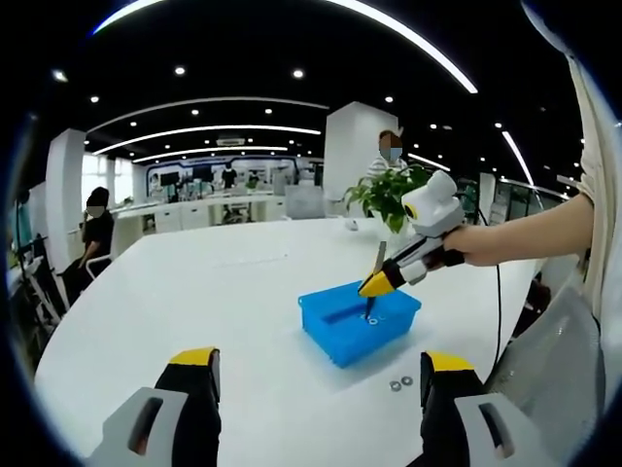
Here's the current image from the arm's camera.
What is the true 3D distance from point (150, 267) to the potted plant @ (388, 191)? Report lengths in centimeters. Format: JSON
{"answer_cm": 87.6}
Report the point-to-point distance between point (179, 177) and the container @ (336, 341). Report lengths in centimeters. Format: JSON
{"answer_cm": 576.1}
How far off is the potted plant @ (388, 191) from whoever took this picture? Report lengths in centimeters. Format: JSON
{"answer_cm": 72.5}
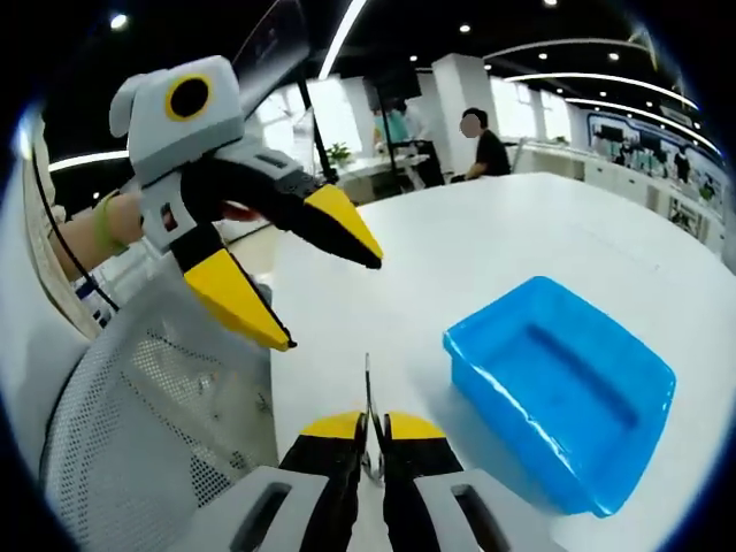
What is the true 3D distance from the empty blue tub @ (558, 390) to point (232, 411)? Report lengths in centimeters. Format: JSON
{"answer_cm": 28.6}
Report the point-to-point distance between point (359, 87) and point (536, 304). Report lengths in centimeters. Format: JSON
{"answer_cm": 466.6}
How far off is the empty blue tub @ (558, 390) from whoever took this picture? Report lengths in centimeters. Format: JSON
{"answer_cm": 14.3}
